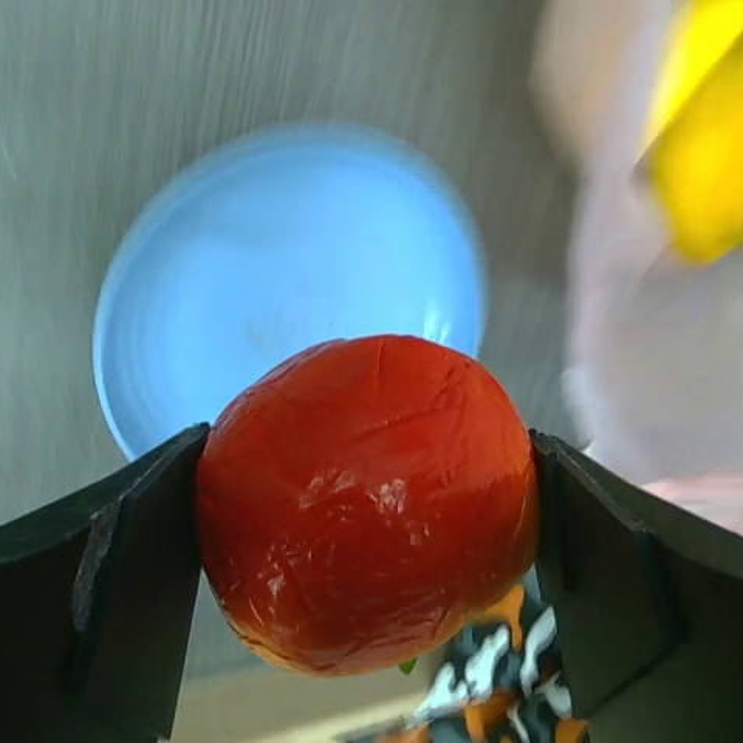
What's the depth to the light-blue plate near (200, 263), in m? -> 0.284m
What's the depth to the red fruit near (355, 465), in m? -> 0.103m
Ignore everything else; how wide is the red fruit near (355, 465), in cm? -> 6.7cm
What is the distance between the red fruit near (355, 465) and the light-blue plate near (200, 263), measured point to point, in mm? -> 210mm
